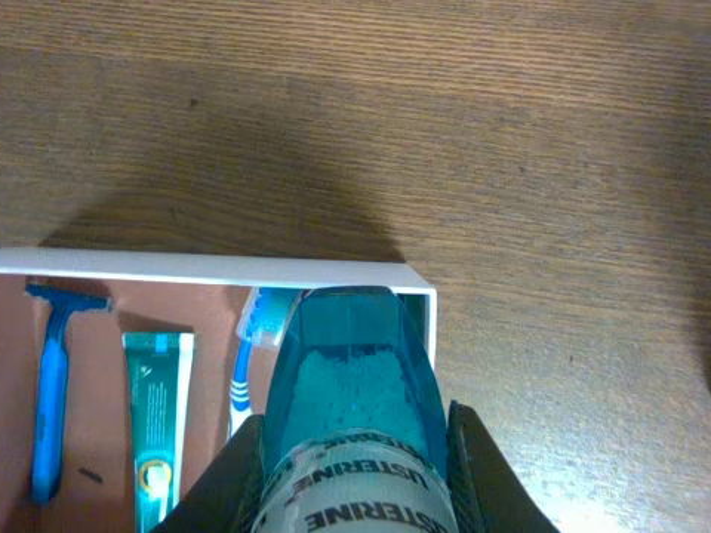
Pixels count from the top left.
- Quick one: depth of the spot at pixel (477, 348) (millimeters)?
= 239
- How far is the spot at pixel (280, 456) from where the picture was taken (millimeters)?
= 84
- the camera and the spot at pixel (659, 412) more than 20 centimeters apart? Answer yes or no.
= Yes
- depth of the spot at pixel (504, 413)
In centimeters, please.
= 24.2
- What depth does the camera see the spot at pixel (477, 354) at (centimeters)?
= 24.0
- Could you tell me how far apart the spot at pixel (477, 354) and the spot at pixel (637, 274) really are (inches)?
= 3.3
